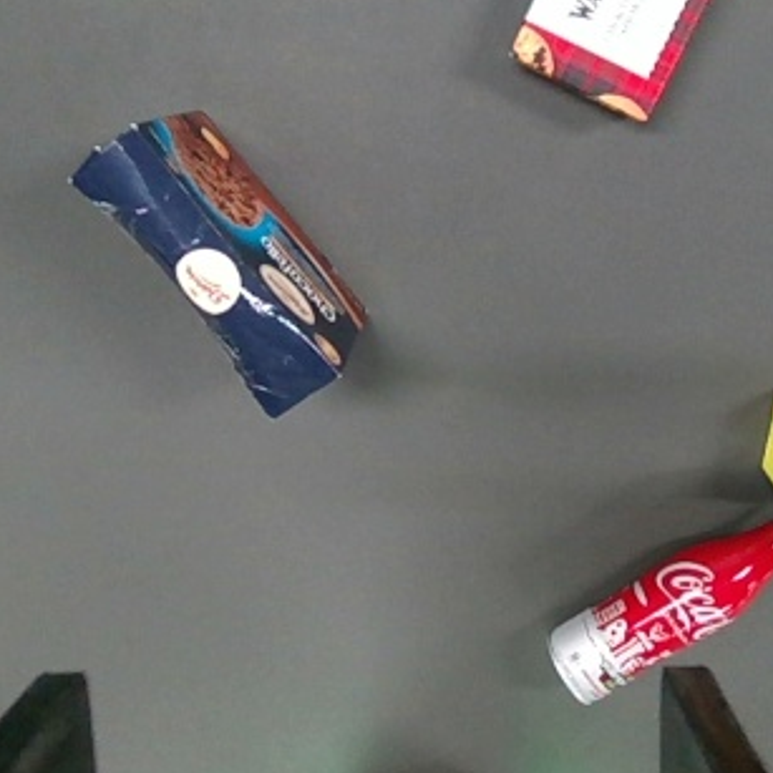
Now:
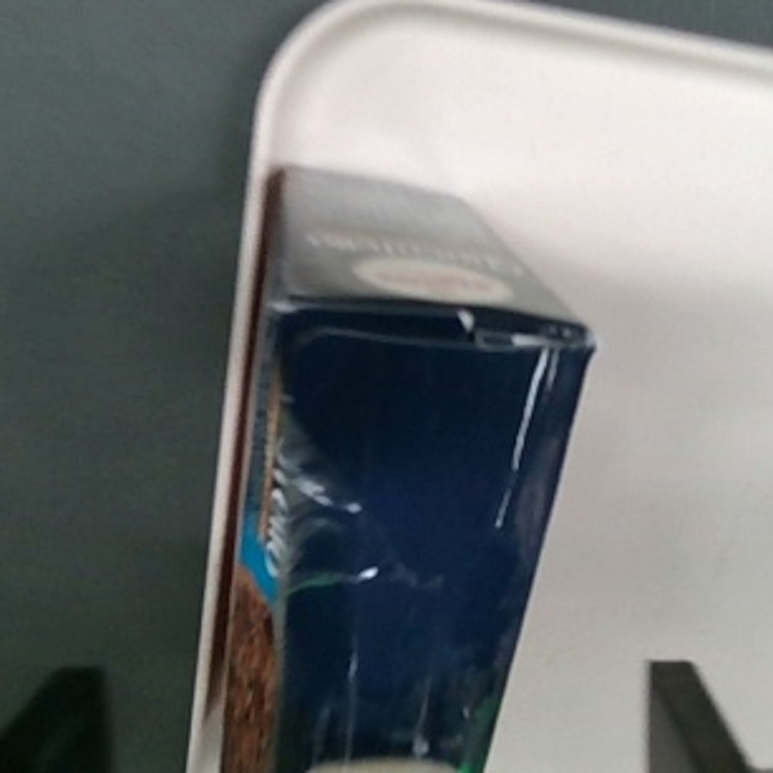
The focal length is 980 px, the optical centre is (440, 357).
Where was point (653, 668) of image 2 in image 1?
on the gripper
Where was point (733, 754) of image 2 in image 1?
on the gripper
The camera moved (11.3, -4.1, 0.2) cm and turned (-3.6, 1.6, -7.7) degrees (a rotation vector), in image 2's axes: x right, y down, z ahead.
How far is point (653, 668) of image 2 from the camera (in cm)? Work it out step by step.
In image 1: it moves with the camera, so can't triangulate
Depth ~ 14.4 cm
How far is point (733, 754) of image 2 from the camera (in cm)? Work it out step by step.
In image 1: it moves with the camera, so can't triangulate
Depth ~ 11.9 cm
